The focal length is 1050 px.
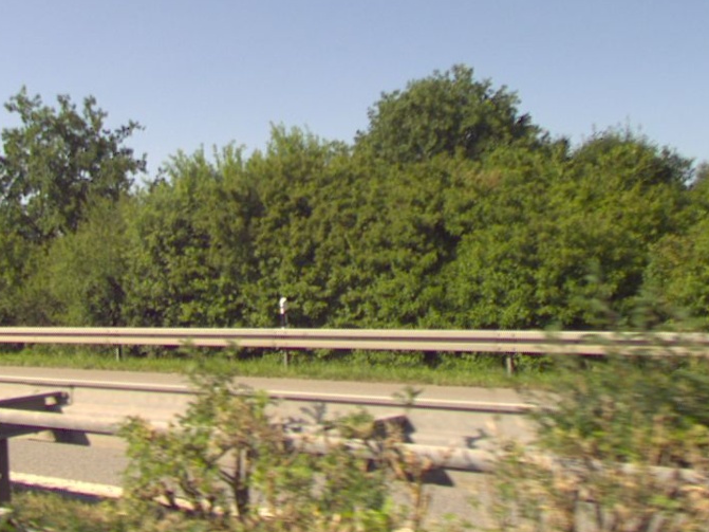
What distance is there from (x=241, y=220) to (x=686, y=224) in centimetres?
842

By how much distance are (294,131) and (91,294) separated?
237 inches

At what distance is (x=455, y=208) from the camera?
20.1 meters

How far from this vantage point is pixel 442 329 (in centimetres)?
1930

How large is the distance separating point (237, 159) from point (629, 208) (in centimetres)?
970

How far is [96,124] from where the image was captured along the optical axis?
4394 centimetres

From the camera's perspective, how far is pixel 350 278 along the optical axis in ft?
66.2

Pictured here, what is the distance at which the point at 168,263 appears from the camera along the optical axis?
75.4 ft

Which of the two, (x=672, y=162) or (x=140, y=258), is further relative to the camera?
(x=672, y=162)

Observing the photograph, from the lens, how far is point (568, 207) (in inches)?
767

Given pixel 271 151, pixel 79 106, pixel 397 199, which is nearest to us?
pixel 397 199

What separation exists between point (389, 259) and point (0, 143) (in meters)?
30.1

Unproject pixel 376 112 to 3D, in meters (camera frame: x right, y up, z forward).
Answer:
(0.67, 5.47, 39.84)

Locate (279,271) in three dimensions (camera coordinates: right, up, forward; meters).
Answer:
(-1.57, -0.10, 21.51)

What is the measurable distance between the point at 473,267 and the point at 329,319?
3149 mm

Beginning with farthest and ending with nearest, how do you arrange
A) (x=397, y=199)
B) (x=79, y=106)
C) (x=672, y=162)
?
(x=79, y=106)
(x=672, y=162)
(x=397, y=199)

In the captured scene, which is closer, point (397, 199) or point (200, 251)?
point (397, 199)

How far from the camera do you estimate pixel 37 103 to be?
4529 centimetres

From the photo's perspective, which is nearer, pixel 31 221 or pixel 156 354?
pixel 156 354

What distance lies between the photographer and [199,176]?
24.2m

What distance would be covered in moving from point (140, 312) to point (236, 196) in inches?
132

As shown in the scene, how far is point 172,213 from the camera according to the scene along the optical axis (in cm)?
2370

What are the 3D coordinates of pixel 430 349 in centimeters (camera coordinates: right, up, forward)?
(111, -125, 1677)
